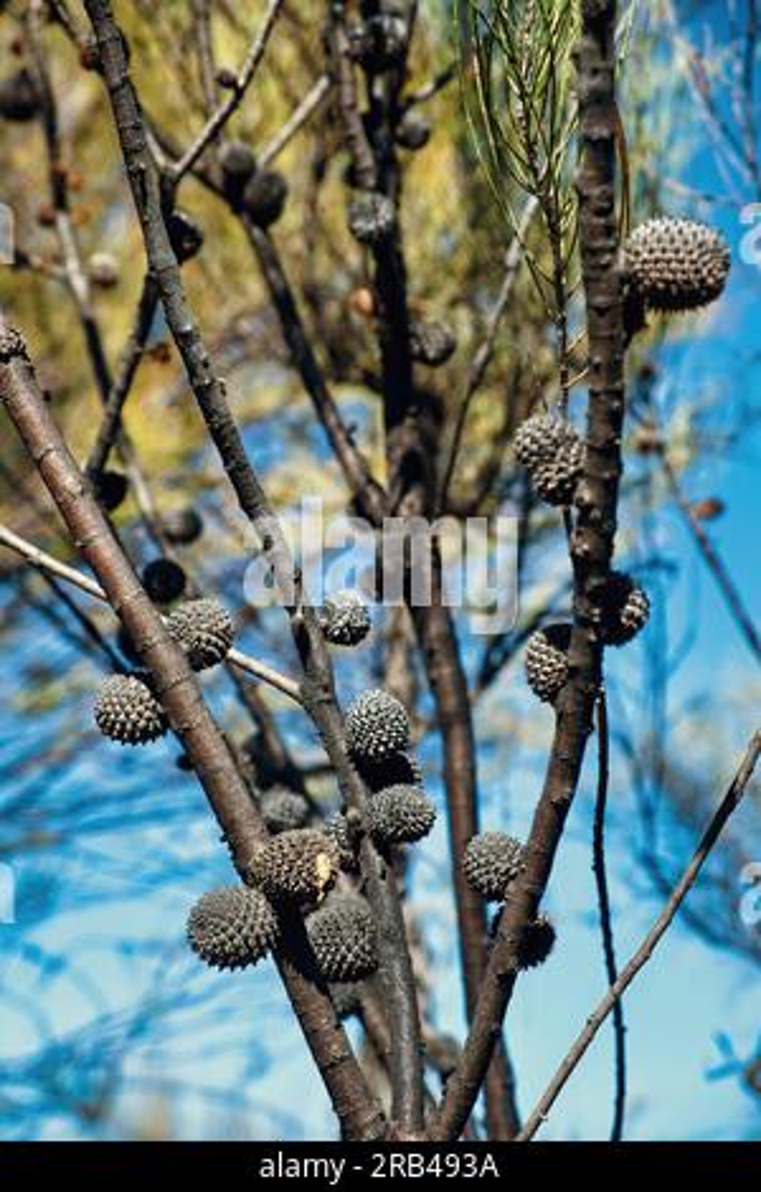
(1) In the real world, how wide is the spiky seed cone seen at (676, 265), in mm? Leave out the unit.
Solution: 22
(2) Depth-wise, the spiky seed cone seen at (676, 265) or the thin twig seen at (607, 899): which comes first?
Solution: spiky seed cone
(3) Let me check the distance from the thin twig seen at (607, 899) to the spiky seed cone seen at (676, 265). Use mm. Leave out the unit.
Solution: 177
